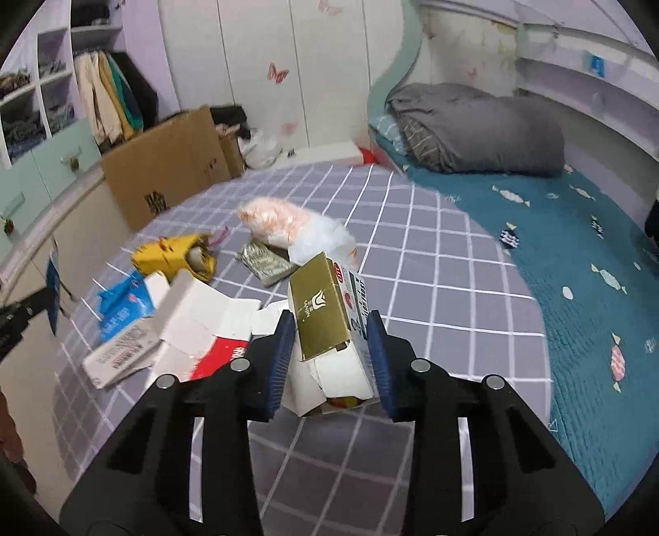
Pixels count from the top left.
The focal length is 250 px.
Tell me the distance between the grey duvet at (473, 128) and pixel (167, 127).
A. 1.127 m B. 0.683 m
A.
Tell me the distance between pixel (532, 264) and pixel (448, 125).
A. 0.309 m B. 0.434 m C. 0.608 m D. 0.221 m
C.
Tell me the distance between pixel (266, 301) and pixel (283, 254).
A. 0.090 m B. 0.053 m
B.
